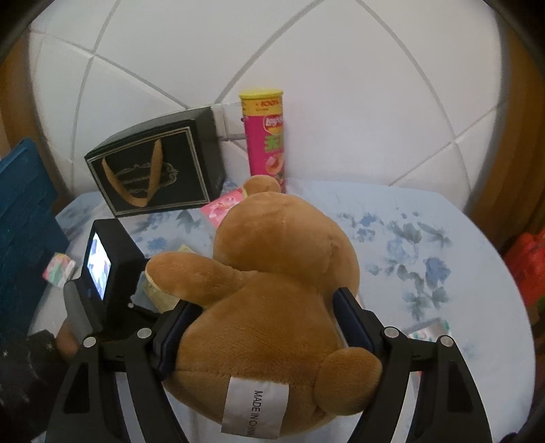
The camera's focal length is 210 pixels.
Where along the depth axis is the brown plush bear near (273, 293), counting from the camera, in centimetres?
9.2 centimetres

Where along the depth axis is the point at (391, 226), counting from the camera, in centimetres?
33.4 centimetres

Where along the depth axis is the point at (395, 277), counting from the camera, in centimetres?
26.3 centimetres

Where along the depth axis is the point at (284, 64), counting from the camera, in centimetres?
30.1 centimetres

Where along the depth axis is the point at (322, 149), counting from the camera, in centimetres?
42.2 centimetres

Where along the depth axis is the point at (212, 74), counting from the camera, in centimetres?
32.5 centimetres

